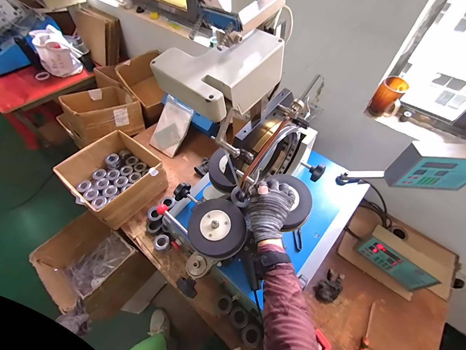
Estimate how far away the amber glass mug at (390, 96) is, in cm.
75.2
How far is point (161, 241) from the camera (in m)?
0.86
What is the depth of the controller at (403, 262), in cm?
79.3
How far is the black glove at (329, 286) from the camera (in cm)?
78.6
